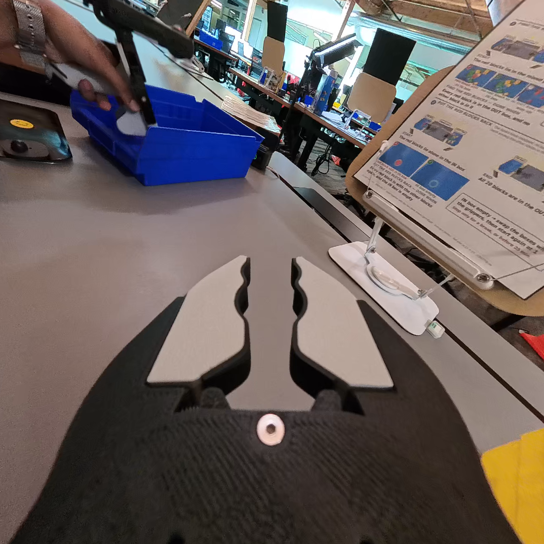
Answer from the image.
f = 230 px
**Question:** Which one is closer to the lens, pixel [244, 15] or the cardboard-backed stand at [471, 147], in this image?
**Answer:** The cardboard-backed stand at [471, 147] is the nearer one.

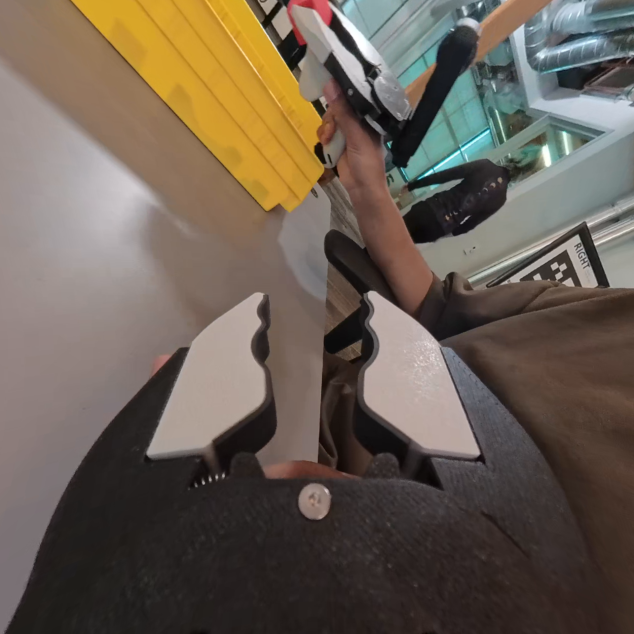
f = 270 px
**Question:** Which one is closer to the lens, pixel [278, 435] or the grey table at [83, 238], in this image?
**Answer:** The grey table at [83, 238] is the nearer one.

